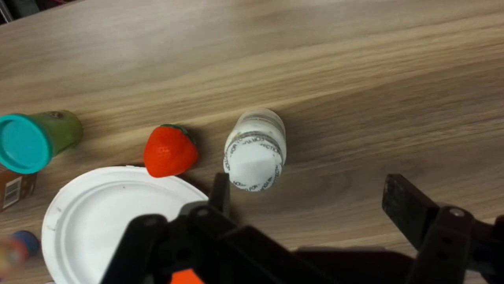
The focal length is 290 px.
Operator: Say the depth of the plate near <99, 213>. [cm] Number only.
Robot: 31.4
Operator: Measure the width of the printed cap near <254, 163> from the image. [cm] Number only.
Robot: 3.9
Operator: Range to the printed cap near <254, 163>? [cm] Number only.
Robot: 19.1
